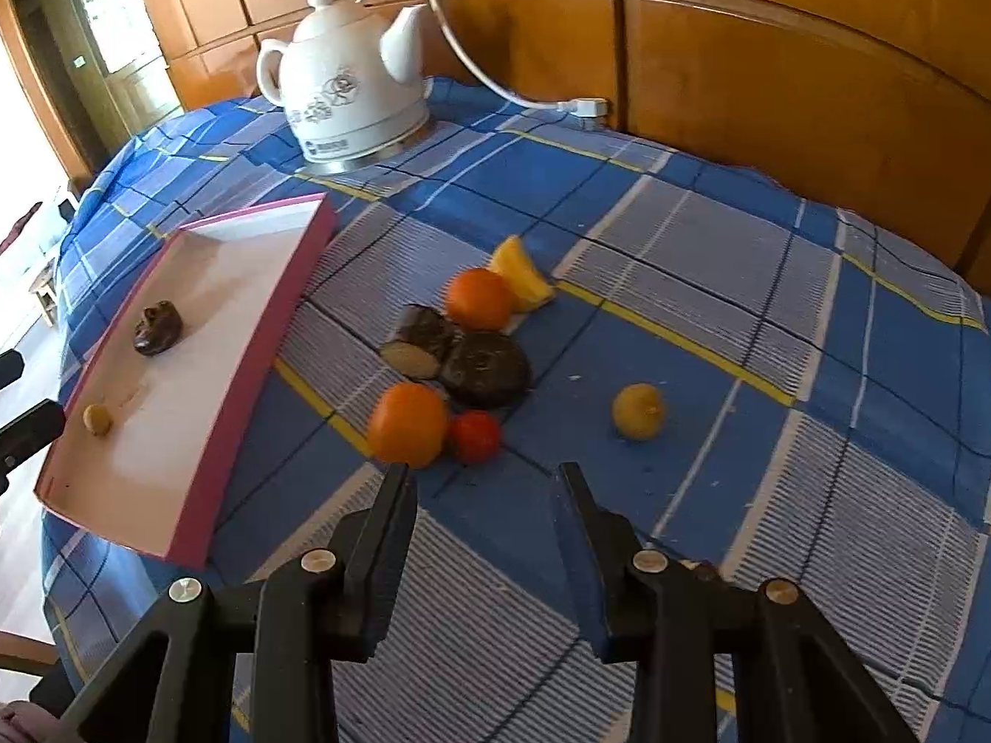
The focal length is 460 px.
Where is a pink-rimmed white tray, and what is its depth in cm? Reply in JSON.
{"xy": [145, 485], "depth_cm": 22.6}
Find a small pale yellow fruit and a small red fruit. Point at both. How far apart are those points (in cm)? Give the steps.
Small pale yellow fruit: at (638, 409), depth ≈ 20.5 cm
Small red fruit: at (474, 432), depth ≈ 20.8 cm
Offset in the image plane ≈ 7.8 cm
Depth offset = 20.8 − 20.5 = 0.3 cm
Total distance = √(offset in the image plane² + depth offset²) = √(7.8² + 0.3²) = 7.8 cm
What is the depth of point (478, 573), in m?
0.186
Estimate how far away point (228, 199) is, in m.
0.440
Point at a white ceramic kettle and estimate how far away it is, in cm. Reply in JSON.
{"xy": [346, 92], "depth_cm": 36.2}
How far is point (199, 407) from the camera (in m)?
0.259
